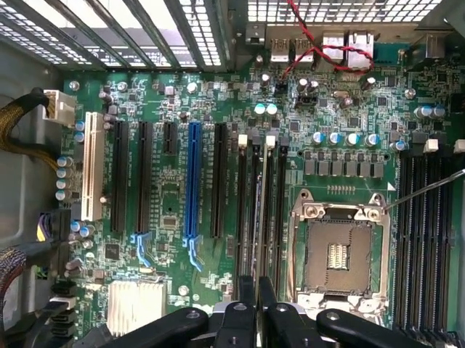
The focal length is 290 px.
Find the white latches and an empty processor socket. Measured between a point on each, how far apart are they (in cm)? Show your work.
White latches: pixel (243, 138), depth ~ 21.1 cm
Empty processor socket: pixel (341, 254), depth ~ 22.4 cm
Difference in the image plane ~ 11.8 cm
Depth difference = 22.4 - 21.1 = 1.3 cm
Distance = sqrt(difference in the image plane**2 + depth difference**2) = sqrt(11.8**2 + 1.3**2) = 11.9 cm
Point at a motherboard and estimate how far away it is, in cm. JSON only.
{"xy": [169, 196], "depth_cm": 23.4}
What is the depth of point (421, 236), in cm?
21.7
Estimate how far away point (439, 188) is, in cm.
21.7
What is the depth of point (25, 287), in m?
0.223
